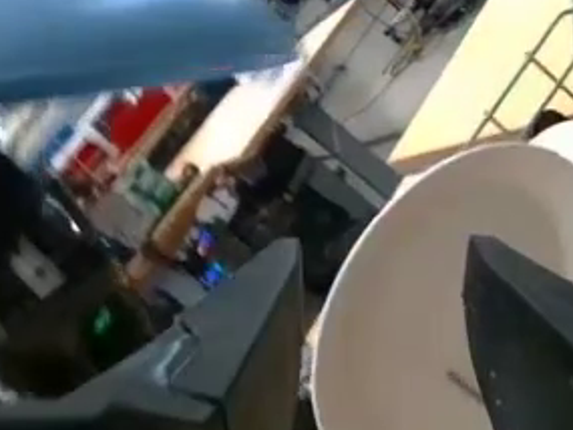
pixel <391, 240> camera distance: 35.3 cm
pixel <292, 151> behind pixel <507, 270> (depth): 305.4 cm
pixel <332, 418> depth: 36.6 cm
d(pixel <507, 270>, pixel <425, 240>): 28.3 cm
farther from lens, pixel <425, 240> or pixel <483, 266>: pixel <425, 240>
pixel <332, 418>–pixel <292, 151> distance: 281.0 cm
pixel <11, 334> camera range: 28.9 cm
